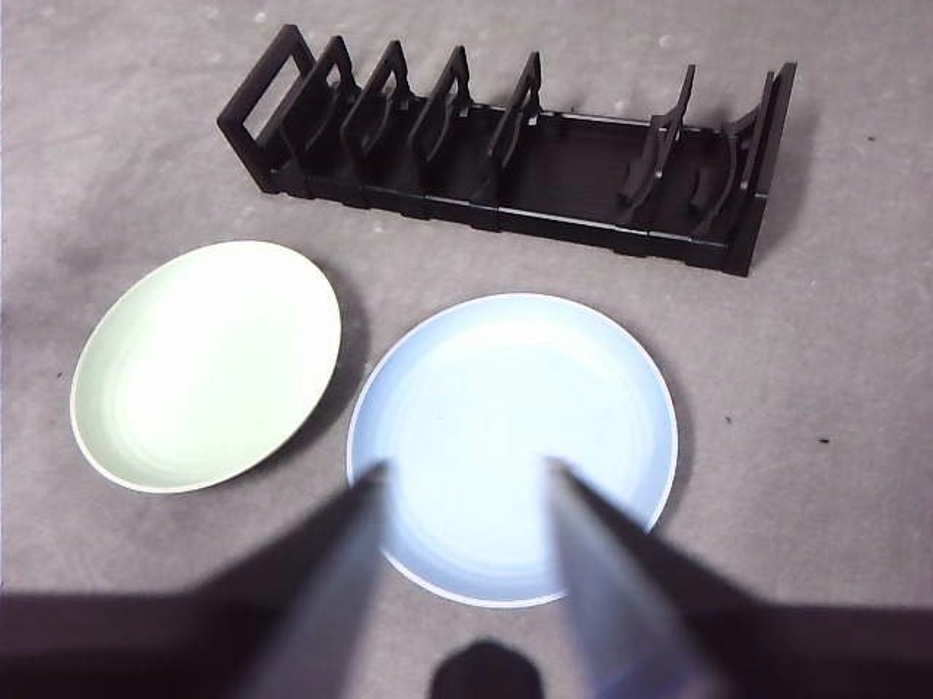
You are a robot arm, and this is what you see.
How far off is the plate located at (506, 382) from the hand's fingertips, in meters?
About 0.317 m from the plate located at (506, 382).
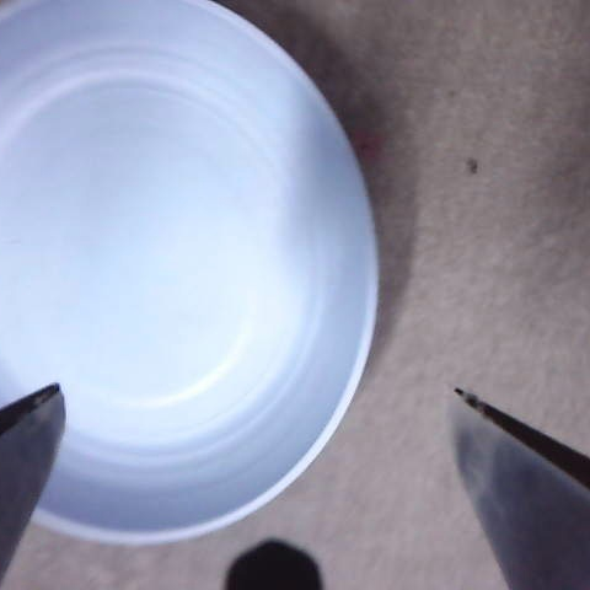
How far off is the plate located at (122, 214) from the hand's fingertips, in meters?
About 0.131 m from the plate located at (122, 214).
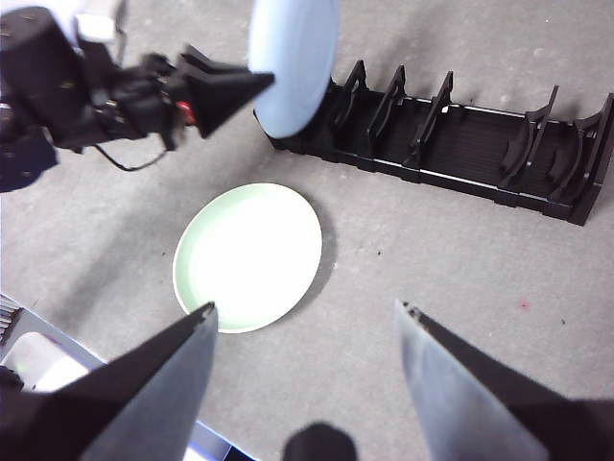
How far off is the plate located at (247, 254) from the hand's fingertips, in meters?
About 0.446 m from the plate located at (247, 254).
